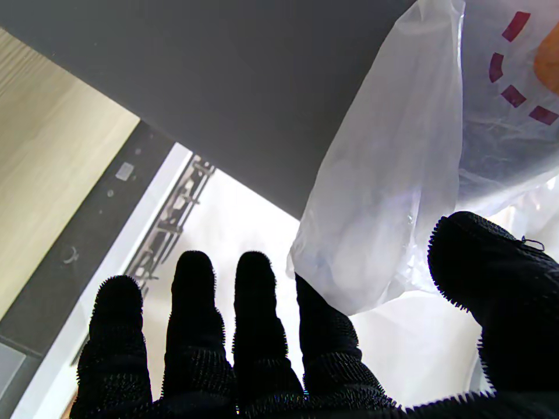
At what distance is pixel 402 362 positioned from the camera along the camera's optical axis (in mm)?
476

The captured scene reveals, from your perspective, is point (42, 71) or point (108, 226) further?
point (108, 226)

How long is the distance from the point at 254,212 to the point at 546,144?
0.45m

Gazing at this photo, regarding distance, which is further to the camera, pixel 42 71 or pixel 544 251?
pixel 544 251

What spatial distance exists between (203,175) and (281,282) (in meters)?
0.21

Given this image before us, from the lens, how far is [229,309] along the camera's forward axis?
0.46 meters

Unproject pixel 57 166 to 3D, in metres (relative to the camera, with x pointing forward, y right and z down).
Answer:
(0.335, -0.232, -0.045)

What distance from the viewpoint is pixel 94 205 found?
45.1cm

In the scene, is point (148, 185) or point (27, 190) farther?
point (148, 185)

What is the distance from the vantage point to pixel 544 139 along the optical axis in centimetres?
9.2

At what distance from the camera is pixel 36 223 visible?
0.35m

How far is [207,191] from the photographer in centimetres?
51.6

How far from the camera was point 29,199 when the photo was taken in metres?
0.32

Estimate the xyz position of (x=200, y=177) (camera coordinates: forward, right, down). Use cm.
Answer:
(51.7, -12.8, -5.2)

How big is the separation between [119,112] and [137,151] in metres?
0.09

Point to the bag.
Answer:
(398, 191)

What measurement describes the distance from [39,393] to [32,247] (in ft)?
0.58

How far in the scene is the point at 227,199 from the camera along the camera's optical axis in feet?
1.71
